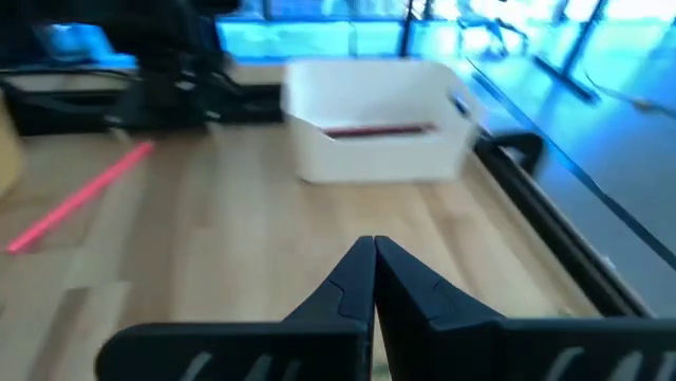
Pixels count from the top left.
The red stick at (381, 129) sits 43 cm from the camera.
Given the spot at pixel (81, 242) and the spot at pixel (505, 37), the farther one from the lens is the spot at pixel (505, 37).
Of the spot at pixel (204, 245) and the spot at pixel (323, 41), the one in front from the camera's view is the spot at pixel (204, 245).
